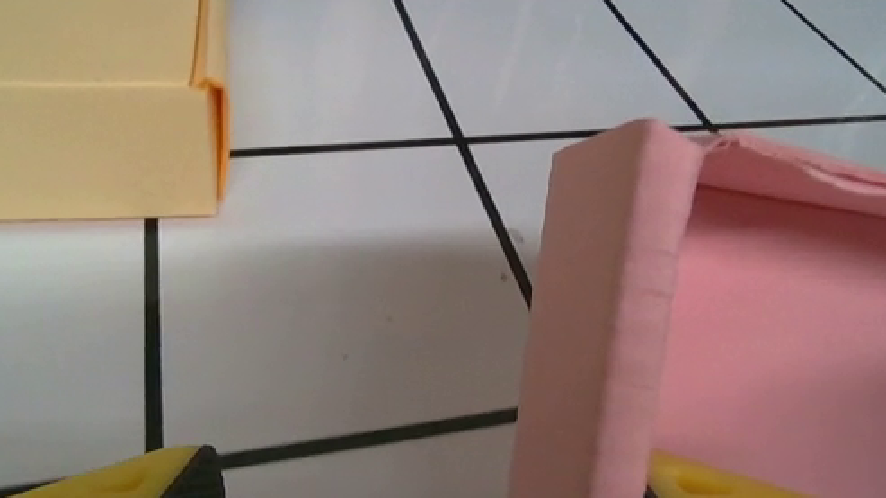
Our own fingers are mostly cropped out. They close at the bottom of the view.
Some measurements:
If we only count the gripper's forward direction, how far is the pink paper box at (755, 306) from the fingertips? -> ~4.1 cm.
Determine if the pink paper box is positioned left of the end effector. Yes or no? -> No.
